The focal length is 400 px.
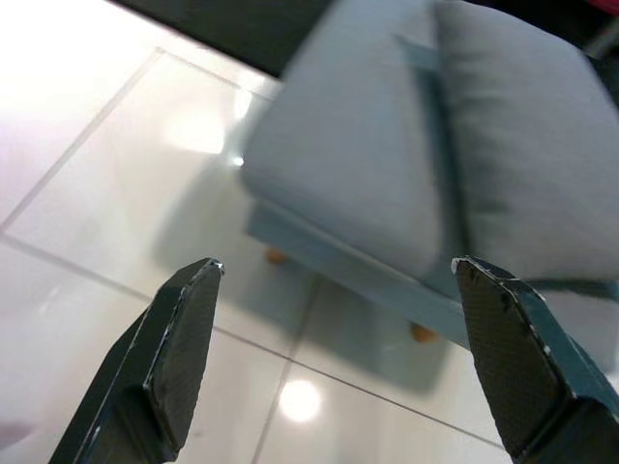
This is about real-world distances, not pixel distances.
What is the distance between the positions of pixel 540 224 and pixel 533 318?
413 millimetres

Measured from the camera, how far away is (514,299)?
0.08m

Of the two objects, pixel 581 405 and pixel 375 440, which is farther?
pixel 375 440

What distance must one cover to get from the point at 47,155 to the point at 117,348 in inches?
37.61

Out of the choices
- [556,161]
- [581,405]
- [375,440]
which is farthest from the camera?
[375,440]

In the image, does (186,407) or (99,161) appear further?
(99,161)

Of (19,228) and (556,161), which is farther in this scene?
(19,228)

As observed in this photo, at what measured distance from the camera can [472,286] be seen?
101 mm

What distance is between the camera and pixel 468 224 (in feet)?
1.52

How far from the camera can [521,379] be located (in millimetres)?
77

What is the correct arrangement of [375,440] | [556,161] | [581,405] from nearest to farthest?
[581,405] → [556,161] → [375,440]

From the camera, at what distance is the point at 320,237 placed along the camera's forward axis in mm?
534

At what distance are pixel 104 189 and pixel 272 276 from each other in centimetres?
40.4

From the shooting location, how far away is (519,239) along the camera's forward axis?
0.43 meters

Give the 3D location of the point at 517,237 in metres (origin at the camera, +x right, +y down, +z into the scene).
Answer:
(0.227, 0.008, 0.426)

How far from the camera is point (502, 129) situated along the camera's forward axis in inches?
18.60

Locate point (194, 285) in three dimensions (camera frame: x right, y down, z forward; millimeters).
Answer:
(-26, 13, 90)

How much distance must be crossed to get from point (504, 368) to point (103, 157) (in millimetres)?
963

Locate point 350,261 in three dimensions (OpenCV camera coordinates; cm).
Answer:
(5.8, 4.3, 54.7)

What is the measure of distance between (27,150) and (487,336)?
100.8 cm

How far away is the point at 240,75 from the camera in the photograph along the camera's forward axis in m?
1.10

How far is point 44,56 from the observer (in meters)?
0.95

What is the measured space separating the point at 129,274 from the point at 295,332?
0.36 metres
